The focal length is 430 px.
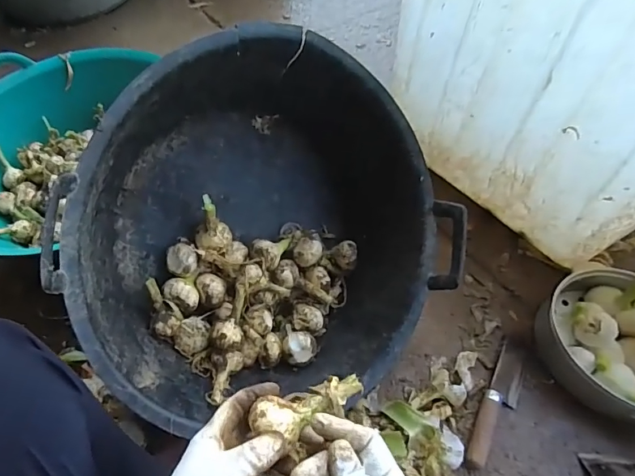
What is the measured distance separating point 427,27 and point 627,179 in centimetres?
39.1

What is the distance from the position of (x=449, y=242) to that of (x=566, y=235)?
0.867 feet

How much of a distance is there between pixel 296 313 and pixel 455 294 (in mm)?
302

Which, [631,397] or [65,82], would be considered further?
[65,82]

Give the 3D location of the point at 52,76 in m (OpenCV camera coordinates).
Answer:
(-0.653, -0.401, 0.987)

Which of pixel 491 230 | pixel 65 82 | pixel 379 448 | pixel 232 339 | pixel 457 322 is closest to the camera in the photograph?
pixel 379 448

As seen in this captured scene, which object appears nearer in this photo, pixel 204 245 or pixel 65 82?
pixel 204 245

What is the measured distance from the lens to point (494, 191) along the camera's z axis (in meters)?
0.863

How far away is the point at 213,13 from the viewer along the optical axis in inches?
57.16

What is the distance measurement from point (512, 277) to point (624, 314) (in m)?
0.167

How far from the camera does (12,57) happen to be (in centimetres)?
95.5

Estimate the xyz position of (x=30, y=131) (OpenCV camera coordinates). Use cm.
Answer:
(-71.8, -26.7, 99.4)

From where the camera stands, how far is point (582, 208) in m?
0.761

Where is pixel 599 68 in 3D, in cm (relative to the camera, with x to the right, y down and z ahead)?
(36.3, -22.2, 62.3)

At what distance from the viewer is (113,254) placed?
2.113 feet

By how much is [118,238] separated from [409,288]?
18.40 inches

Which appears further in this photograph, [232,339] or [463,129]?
[463,129]

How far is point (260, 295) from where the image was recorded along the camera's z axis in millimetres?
719

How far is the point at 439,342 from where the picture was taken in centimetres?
79.2

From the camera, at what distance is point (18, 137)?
97.4 cm

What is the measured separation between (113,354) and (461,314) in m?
0.590

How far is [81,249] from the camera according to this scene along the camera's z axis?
1.623 ft

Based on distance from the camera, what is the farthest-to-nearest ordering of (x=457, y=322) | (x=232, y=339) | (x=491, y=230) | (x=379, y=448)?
1. (x=491, y=230)
2. (x=457, y=322)
3. (x=232, y=339)
4. (x=379, y=448)
